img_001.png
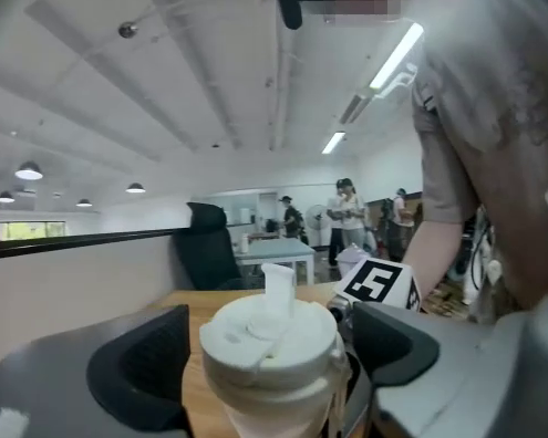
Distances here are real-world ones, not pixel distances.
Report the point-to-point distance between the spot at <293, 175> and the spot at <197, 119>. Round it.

3.4 metres

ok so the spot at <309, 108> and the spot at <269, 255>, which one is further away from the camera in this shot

The spot at <309, 108>

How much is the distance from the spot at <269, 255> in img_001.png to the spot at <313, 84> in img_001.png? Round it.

3.2 metres

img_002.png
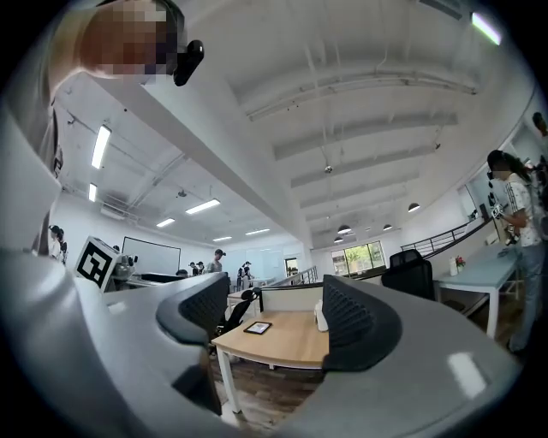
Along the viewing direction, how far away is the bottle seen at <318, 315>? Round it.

0.7 metres

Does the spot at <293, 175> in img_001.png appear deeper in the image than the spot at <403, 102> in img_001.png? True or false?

True

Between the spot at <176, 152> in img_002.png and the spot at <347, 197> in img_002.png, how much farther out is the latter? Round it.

3.0 metres

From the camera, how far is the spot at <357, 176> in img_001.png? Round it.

5.6 metres

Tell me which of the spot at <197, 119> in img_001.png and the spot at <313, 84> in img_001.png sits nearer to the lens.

The spot at <313, 84> in img_001.png

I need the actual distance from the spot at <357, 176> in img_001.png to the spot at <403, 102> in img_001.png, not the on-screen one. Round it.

3.2 metres

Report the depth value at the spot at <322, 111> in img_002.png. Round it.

2.0 metres

